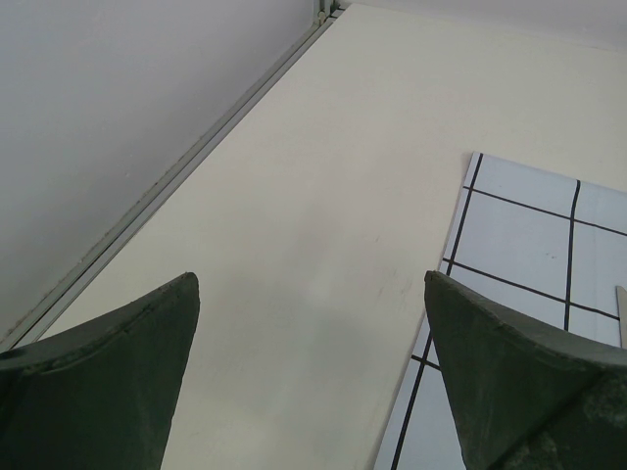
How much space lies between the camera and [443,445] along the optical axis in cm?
21.7

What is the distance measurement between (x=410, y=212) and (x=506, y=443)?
24.5 cm

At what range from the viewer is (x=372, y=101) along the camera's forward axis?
0.416 metres

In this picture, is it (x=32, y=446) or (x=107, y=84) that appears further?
(x=107, y=84)

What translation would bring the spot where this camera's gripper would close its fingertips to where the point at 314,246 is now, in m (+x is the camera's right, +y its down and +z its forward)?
(0.001, -0.010, 0.152)

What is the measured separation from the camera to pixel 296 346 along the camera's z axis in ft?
0.832

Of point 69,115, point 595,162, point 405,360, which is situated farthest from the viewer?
point 595,162

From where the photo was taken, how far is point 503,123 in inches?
15.40

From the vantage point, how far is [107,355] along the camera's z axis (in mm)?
84

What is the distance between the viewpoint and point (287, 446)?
0.218 meters

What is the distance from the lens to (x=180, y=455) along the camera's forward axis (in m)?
0.216

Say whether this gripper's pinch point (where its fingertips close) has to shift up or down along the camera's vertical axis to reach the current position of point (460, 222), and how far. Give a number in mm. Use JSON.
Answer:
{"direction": "up", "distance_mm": 29}

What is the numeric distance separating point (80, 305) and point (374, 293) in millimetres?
212

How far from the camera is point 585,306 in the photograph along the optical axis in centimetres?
26.8

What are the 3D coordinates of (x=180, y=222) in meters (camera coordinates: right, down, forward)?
(-0.113, -0.011, 0.317)

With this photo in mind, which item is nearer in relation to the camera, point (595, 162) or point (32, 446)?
point (32, 446)

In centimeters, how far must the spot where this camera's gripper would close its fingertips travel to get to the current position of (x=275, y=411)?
12.1

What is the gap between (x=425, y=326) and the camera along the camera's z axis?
0.261 meters

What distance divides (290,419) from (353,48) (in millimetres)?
439

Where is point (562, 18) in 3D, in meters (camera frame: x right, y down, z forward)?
(0.318, -0.281, 0.487)

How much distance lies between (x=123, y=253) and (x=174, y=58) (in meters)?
0.191

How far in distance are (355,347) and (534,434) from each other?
0.592ft

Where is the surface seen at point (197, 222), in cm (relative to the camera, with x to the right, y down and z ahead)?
(-9.9, -1.1, 31.7)

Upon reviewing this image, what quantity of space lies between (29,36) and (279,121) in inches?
8.33

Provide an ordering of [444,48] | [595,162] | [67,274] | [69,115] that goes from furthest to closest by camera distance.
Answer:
[444,48]
[595,162]
[67,274]
[69,115]

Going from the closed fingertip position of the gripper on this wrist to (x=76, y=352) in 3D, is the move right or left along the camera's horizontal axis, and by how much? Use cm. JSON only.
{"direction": "left", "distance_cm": 4.6}

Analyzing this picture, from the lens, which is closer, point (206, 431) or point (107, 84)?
point (206, 431)
